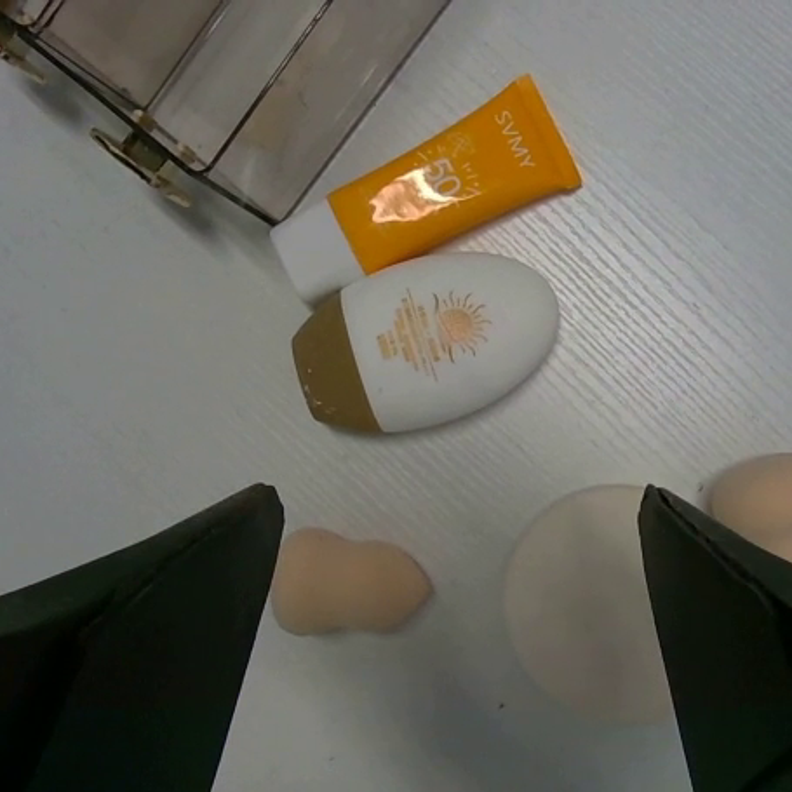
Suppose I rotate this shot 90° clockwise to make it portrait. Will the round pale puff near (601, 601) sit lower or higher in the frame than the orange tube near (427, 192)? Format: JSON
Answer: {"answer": "lower"}
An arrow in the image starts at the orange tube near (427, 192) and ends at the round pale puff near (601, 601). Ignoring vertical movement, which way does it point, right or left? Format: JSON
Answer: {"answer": "right"}
